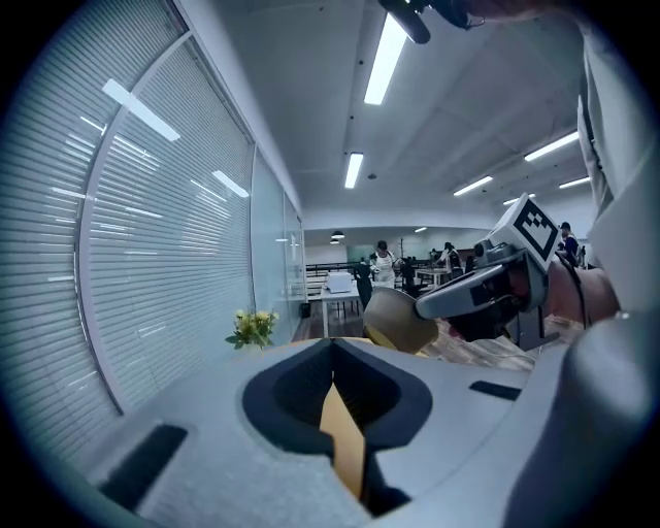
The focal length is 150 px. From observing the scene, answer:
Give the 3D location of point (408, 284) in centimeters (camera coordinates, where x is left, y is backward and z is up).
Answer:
(-199.6, -363.0, -51.6)

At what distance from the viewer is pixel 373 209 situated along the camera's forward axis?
447.5cm

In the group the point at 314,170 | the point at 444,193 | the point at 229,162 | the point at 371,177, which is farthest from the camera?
the point at 444,193

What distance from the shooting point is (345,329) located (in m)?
2.680

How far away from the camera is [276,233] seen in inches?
78.75

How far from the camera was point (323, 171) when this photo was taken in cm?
359.5

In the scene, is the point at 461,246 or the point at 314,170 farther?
the point at 461,246

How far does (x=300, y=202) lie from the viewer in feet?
13.913

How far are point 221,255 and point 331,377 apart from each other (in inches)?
39.76

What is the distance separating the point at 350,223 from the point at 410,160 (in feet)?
7.870

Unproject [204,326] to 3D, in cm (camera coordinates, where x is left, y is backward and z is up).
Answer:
(64.5, -65.0, -32.7)

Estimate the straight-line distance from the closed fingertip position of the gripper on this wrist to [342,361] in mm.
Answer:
20

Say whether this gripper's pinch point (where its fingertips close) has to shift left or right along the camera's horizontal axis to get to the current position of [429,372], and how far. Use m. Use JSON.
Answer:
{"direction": "right", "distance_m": 0.036}

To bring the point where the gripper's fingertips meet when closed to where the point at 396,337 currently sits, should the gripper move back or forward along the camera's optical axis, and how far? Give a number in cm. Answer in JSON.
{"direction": "forward", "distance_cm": 5.5}

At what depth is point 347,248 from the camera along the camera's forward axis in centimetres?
547.7

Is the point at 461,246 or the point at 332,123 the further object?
the point at 461,246

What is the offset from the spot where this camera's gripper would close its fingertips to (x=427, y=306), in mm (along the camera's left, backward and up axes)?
(-98, -39, 7)

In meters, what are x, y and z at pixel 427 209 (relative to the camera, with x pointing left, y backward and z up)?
(-3.211, -4.448, 1.756)

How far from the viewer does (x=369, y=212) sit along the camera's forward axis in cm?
449.6

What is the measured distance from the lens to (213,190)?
29.31 inches

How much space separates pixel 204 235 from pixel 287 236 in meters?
1.912

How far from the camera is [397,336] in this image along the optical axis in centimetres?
16.5

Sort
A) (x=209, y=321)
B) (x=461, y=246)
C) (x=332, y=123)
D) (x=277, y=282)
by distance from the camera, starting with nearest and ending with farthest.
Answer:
1. (x=209, y=321)
2. (x=277, y=282)
3. (x=332, y=123)
4. (x=461, y=246)

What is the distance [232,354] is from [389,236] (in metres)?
5.574

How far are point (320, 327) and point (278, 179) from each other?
2.595 m

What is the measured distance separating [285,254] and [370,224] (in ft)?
10.155

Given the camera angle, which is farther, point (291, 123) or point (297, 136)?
point (297, 136)
